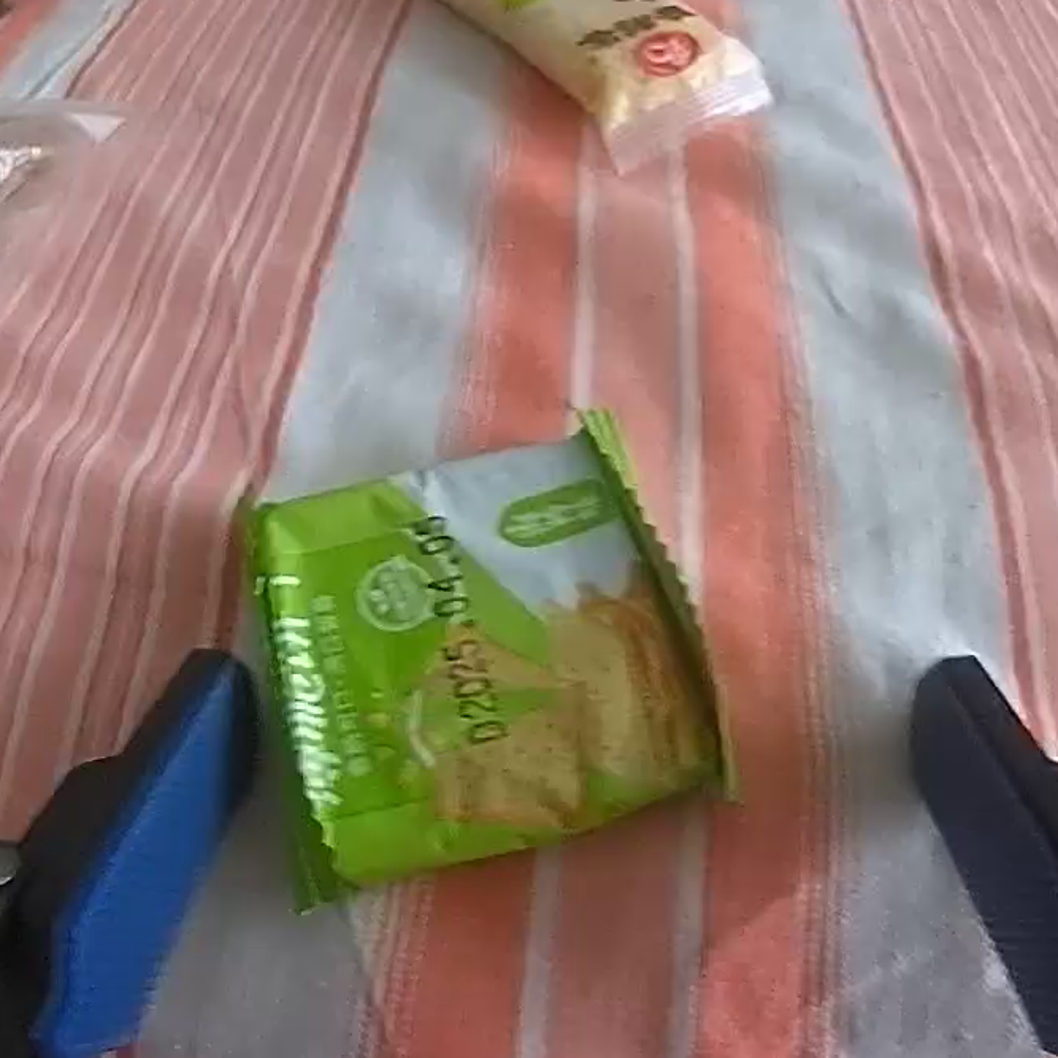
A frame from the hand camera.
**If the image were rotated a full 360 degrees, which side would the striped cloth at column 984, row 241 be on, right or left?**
right

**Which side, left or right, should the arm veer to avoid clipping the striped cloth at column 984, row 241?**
left

